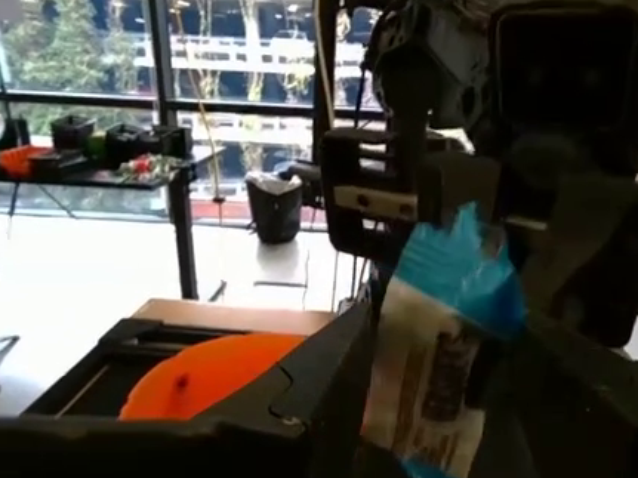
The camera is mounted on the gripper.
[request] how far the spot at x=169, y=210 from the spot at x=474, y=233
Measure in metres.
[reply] 3.66
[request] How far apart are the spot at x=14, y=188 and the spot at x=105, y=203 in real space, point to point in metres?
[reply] 0.64
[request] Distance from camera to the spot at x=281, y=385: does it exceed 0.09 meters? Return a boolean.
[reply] false
